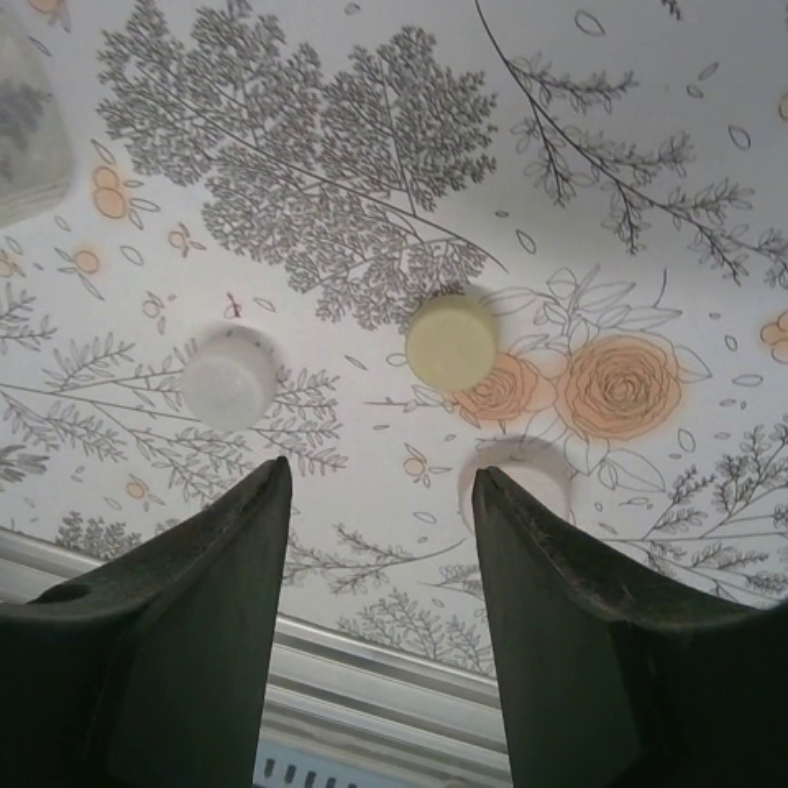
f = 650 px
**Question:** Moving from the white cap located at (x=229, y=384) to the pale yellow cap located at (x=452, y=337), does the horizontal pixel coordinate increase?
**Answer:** Yes.

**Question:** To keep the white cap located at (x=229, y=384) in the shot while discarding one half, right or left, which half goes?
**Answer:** Right.

